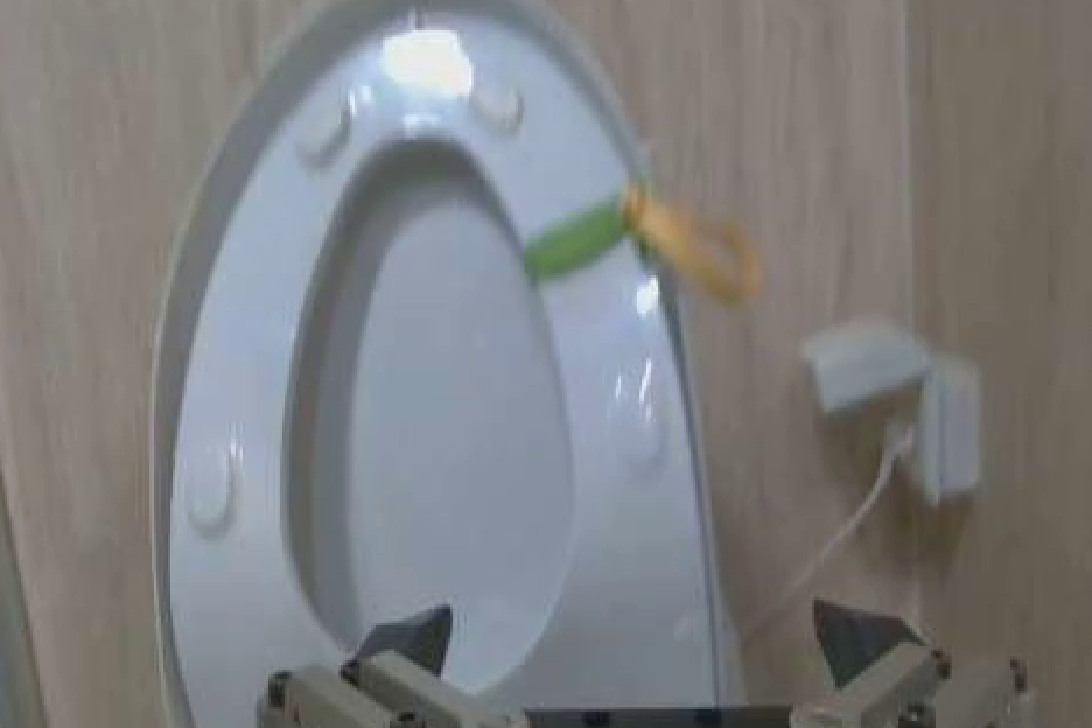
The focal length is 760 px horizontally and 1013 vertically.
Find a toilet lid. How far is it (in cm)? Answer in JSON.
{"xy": [400, 430], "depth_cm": 58.8}
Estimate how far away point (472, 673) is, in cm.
59.7
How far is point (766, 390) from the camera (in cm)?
89.2
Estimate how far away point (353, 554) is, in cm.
58.8
